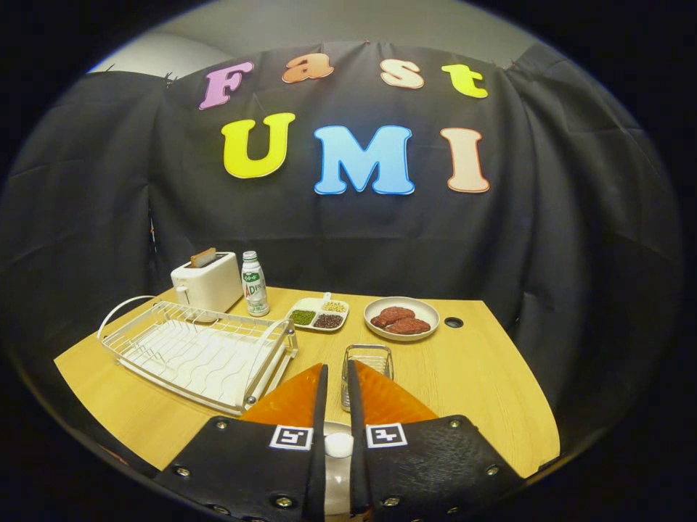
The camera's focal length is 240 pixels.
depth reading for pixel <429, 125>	70.5cm
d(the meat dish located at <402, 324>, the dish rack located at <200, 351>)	46.2cm
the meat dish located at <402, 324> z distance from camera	53.9cm
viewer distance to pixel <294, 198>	79.1cm
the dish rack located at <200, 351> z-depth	38.9cm
